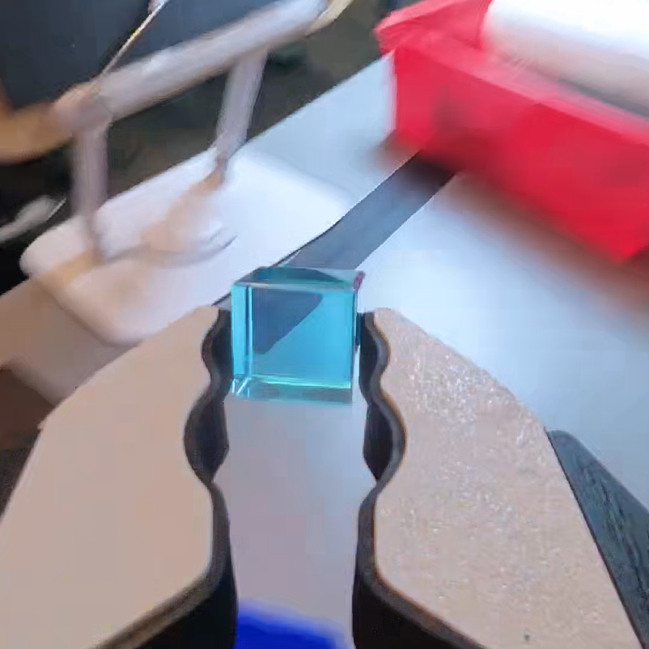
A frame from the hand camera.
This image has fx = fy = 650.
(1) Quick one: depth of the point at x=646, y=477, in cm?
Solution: 37.5 cm or so.
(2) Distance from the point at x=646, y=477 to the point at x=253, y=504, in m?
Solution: They're about 0.224 m apart.
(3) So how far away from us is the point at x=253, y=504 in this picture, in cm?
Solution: Around 35.9 cm.
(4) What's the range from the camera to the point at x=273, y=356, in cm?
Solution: That's 13.3 cm.
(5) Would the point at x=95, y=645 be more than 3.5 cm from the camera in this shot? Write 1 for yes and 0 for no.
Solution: 1
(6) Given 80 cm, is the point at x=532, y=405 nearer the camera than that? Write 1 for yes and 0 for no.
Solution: 1
